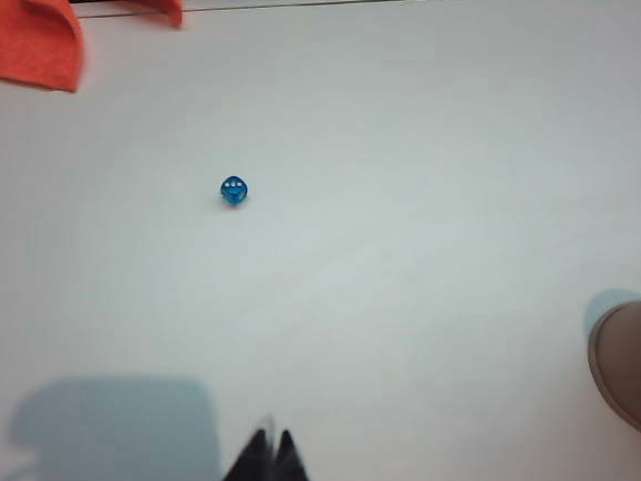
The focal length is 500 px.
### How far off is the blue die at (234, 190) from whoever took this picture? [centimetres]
roughly 28.0cm

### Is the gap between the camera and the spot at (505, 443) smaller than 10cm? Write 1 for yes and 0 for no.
0

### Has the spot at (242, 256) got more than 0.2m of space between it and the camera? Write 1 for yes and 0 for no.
1

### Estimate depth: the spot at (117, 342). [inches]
roughly 9.7in

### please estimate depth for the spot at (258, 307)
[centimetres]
roughly 26.2cm

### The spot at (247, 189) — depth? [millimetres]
roughly 294mm

